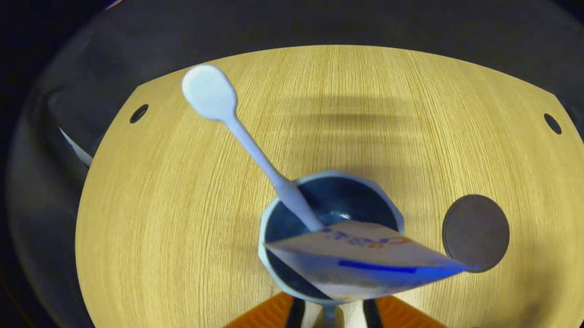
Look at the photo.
For the dark round coaster at 475,232 and pixel 269,95, which is farther from the camera?
Answer:
pixel 269,95
Length of the straight line joining pixel 311,97 and the wooden table at 171,215? I need it in cm.
Answer:
28.1 cm
I wonder if pixel 297,41 is further away from the camera than the wooden table at 171,215.
Answer:
yep
What depth would a depth sensor at the camera report for pixel 311,97? I need it in cm.
Answer:
32.2 cm
How far away does pixel 435,158 sit from the point where this was shot? I need it in cm.
Answer:
23.9 cm
Pixel 204,244 is how far from the camera? I need it in cm.
Answer:
23.3 cm
What's the depth of pixel 491,175 in this frame? I need it in cm.
Answer:
20.5 cm
